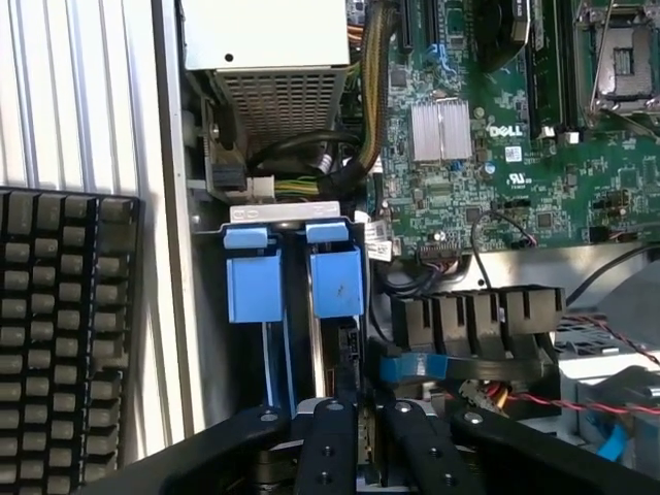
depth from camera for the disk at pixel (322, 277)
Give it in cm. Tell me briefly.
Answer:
The disk at pixel (322, 277) sits 17 cm from the camera.
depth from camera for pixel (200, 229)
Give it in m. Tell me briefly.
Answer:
The distance between the lens and pixel (200, 229) is 0.16 m.
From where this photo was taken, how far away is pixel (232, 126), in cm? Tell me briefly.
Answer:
The distance between the lens and pixel (232, 126) is 19 cm.
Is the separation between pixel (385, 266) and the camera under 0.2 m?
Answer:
No
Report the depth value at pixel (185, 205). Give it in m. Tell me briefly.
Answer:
Seen from the camera, pixel (185, 205) lies at a depth of 0.15 m.
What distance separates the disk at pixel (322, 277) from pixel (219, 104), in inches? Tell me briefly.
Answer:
Pixel (219, 104) lies at a distance from the disk at pixel (322, 277) of about 4 in.
